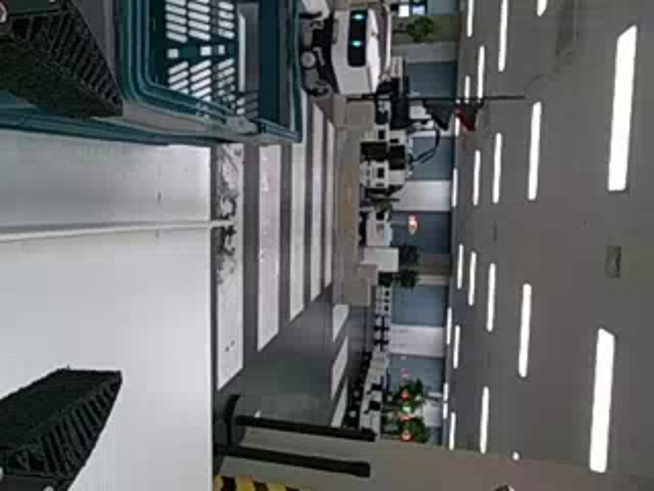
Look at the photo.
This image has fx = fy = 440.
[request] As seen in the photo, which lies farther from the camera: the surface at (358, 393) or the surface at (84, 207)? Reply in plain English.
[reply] Comparing how far the surface at (358, 393) and the surface at (84, 207) are from the camera, the farther is the surface at (358, 393).
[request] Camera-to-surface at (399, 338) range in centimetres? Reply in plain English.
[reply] The distance from the camera to the surface at (399, 338) is 1469 cm.
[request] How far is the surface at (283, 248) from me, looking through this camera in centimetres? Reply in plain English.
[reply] Along the camera's viewing axis, the surface at (283, 248) is 382 cm out.
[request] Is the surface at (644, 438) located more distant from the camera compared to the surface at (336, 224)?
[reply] Nope.
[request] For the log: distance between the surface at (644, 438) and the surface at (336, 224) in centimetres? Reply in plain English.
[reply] The actual distance between the surface at (644, 438) and the surface at (336, 224) is close to 437 cm.
